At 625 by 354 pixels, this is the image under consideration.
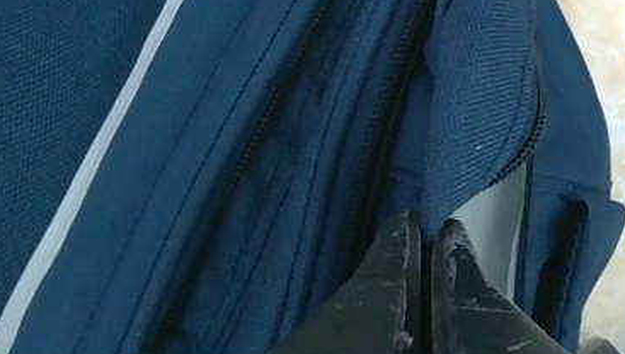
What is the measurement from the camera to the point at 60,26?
20.6 centimetres

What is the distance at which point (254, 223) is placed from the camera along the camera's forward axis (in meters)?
0.19

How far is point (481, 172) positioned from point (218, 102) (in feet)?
0.23

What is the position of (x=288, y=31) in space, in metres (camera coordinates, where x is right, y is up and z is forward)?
(-0.005, 0.035, 0.178)

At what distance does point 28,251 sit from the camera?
0.624ft

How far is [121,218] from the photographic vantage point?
18.2 cm

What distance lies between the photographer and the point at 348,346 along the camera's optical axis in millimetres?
84

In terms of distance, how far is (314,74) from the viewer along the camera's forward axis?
0.610 feet

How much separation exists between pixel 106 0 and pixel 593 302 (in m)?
0.29

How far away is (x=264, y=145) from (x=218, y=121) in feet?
0.05

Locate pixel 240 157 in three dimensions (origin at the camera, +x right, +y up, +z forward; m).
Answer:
(-0.016, 0.005, 0.182)

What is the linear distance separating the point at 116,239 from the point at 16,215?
3.0 cm

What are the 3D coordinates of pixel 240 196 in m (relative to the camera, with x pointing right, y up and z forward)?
(-0.017, -0.005, 0.187)

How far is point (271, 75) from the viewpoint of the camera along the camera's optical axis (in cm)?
17.7

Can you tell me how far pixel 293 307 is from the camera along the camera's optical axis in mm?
170

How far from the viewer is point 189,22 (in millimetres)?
187

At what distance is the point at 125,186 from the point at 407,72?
73 mm

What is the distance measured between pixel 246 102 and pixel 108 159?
37 mm
